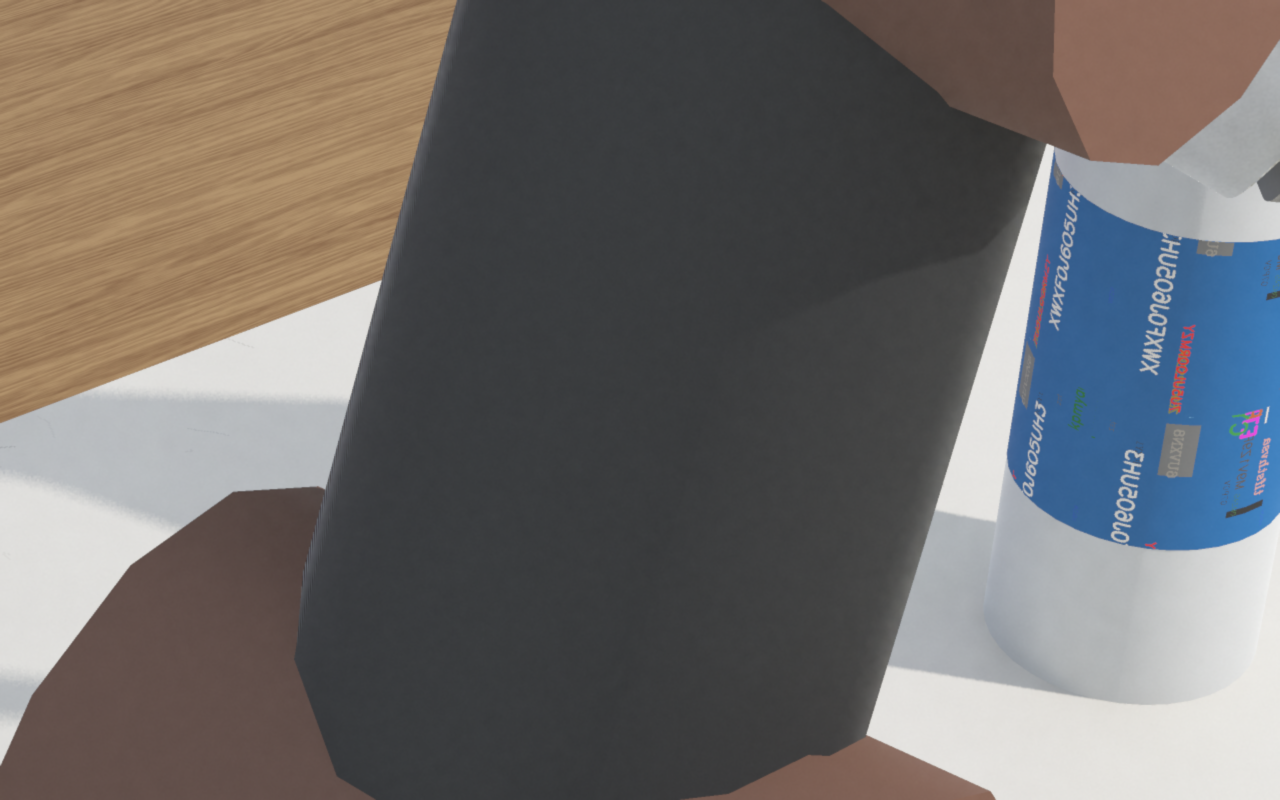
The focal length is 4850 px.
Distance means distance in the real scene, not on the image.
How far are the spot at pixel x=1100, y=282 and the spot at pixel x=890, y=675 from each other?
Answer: Approximately 10.4 centimeters.
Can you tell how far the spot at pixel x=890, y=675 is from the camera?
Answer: Approximately 103.1 centimeters.
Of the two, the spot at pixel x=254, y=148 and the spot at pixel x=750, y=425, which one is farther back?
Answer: The spot at pixel x=254, y=148.
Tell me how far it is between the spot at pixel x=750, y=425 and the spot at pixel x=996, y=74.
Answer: Approximately 5.4 centimeters.
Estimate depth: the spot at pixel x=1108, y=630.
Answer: Approximately 102.1 centimeters.
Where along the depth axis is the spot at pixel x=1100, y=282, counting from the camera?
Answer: Approximately 98.2 centimeters.
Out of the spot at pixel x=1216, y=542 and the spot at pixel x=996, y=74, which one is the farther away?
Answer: The spot at pixel x=1216, y=542.
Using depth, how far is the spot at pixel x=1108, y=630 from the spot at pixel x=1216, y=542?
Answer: Approximately 3.0 centimeters.
